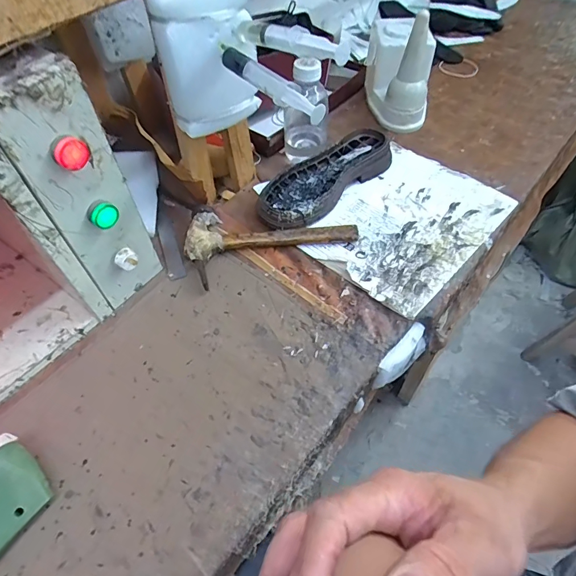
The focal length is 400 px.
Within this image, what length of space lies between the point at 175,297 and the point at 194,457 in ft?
0.68

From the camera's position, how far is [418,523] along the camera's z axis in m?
0.18

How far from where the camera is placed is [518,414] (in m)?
1.09

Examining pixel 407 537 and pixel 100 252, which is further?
pixel 100 252

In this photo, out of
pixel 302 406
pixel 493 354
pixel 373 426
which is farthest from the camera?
pixel 493 354

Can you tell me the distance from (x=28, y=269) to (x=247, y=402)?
362mm

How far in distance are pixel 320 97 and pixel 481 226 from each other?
30.7 cm

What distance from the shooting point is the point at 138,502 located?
38.9 centimetres

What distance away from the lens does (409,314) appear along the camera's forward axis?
0.49 metres

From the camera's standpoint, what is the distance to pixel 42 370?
47.4 cm

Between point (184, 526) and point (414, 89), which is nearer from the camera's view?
point (184, 526)

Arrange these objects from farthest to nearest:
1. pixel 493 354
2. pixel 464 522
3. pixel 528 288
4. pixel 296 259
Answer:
pixel 528 288 > pixel 493 354 > pixel 296 259 > pixel 464 522

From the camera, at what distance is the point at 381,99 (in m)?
0.73

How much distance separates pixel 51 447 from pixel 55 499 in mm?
53

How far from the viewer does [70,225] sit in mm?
411

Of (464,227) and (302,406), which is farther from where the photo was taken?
(464,227)

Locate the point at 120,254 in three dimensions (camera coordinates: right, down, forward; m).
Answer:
(-0.198, -0.039, 0.475)

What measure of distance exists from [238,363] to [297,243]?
19.3cm

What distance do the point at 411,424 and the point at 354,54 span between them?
924mm

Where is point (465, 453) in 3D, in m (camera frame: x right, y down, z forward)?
(0.458, 0.429, 1.041)

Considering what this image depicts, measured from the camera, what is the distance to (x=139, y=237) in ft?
1.65

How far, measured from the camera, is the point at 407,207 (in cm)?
61.2

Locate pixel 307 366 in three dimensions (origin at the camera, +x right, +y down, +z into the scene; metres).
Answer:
(0.022, 0.091, 0.468)
